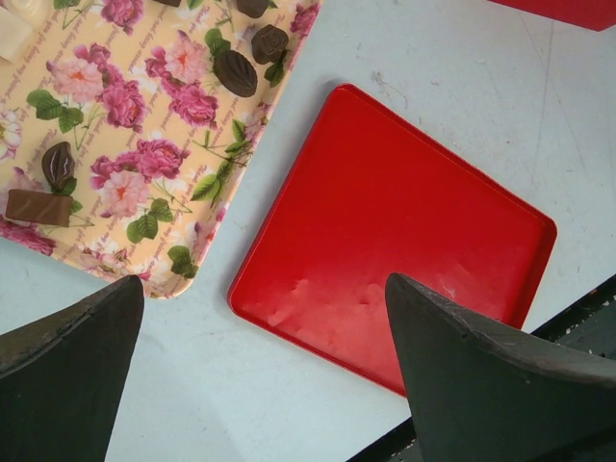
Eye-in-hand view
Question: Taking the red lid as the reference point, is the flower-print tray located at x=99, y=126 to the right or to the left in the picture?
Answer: Left

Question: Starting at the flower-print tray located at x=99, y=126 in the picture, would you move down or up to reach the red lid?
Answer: Down

